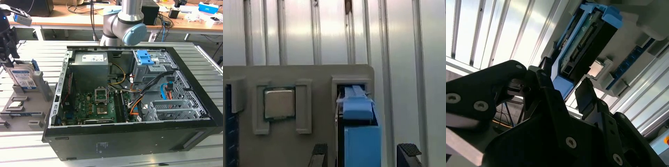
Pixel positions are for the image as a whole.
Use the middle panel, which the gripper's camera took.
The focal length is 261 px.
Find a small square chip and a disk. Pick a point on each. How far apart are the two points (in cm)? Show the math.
Small square chip: pixel (278, 104), depth ≈ 28.6 cm
Disk: pixel (359, 147), depth ≈ 14.6 cm
Difference in the image plane ≈ 8.1 cm
Depth difference = 28.6 − 14.6 = 14.0 cm
Straight-line distance = √(difference in the image plane² + depth difference²) = √(8.1² + 14.0²) = 16.2 cm
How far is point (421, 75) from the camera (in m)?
0.31
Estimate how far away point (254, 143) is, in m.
0.29
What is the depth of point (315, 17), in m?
0.31
